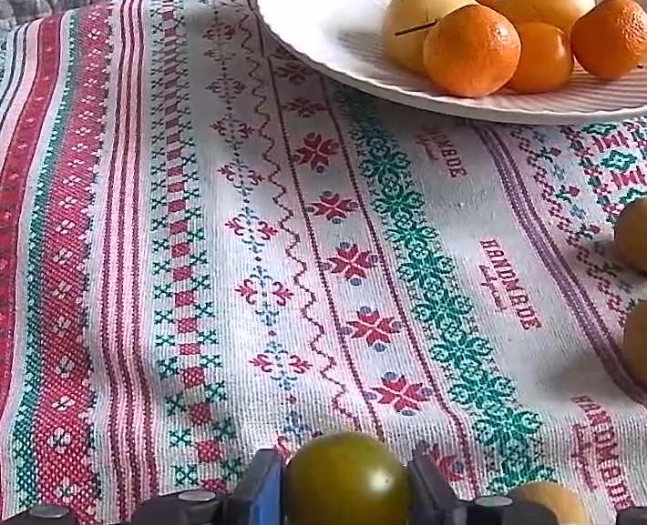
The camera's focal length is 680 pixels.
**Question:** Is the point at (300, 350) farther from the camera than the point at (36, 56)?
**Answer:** no

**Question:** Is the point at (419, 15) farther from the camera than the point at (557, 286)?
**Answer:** yes

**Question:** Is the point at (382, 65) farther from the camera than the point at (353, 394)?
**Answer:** yes

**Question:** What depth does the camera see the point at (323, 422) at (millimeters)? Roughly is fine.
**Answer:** 176 mm

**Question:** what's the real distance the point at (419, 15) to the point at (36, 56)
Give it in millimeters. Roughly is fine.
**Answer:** 207 mm

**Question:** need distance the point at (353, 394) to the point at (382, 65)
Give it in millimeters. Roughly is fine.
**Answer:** 154 mm

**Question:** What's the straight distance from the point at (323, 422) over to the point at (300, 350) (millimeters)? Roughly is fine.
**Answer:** 29 mm

